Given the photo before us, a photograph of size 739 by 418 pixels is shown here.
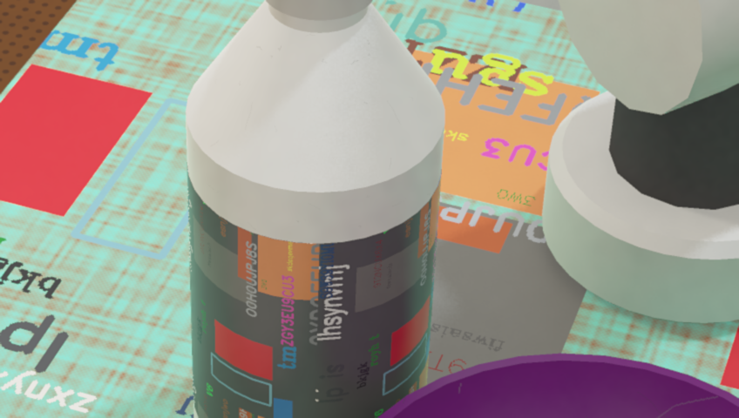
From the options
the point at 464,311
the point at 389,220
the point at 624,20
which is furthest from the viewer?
the point at 464,311

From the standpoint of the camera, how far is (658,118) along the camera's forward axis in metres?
0.667

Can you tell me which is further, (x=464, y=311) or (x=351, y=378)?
(x=464, y=311)

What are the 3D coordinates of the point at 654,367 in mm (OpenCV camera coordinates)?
(82, 45, 615)

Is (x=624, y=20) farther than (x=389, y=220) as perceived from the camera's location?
Yes

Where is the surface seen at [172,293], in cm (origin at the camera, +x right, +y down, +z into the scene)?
(-6.4, 2.8, 69.5)

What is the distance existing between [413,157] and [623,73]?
119 millimetres

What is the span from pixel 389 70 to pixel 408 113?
0.50 inches

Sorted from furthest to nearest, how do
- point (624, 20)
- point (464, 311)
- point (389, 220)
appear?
point (464, 311) → point (624, 20) → point (389, 220)

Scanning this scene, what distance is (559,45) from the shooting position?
81.0 centimetres

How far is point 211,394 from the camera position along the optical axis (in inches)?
24.17

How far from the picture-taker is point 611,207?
2.237 ft

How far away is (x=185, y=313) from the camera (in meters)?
0.688

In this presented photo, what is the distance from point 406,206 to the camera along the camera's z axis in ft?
1.851

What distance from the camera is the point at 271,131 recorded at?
54.8 cm

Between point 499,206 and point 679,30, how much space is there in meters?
0.133

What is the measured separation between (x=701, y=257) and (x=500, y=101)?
0.447 ft

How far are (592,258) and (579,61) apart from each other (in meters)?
0.135

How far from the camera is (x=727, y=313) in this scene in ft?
2.250

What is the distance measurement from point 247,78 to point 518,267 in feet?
0.613

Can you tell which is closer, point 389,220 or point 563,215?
point 389,220

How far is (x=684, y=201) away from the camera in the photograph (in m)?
0.681

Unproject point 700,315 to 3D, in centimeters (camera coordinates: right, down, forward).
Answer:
(10.6, 3.4, 68.5)
